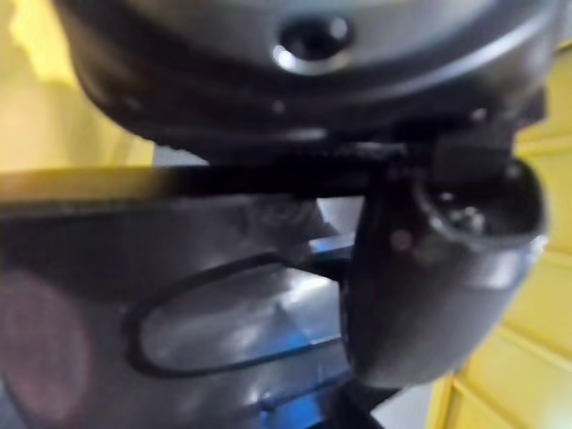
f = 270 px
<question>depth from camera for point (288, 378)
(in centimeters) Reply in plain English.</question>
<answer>It's 10 cm away.</answer>
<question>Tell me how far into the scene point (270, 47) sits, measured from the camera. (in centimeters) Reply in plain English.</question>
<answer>About 4 cm.</answer>
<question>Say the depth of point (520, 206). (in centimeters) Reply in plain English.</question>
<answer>That's 4 cm.</answer>
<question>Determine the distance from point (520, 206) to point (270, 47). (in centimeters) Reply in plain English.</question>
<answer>Around 4 cm.</answer>
